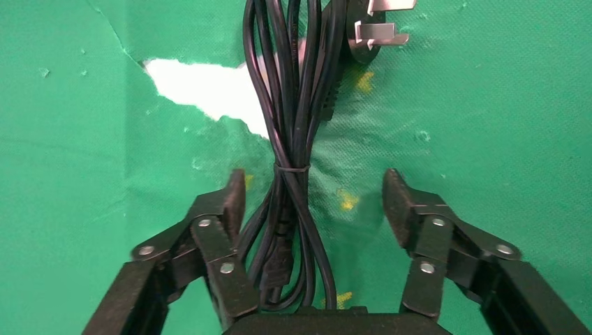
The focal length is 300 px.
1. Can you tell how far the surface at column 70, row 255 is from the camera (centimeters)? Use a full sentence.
The surface at column 70, row 255 appears at a camera distance of 21.7 centimeters.
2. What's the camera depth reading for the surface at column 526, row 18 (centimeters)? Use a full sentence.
The estimated depth of the surface at column 526, row 18 from the camera is 14.1 centimeters.
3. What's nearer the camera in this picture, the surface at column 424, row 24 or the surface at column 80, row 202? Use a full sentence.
The surface at column 424, row 24 and the surface at column 80, row 202 differ in depth, and the closer of them is the surface at column 424, row 24.
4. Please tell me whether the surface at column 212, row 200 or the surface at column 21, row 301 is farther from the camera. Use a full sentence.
Seen from the camera, of the surface at column 212, row 200 and the surface at column 21, row 301 the further one is the surface at column 21, row 301.
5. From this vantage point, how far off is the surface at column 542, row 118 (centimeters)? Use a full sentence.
Looking through the camera, the surface at column 542, row 118 is about 14.6 centimeters away.
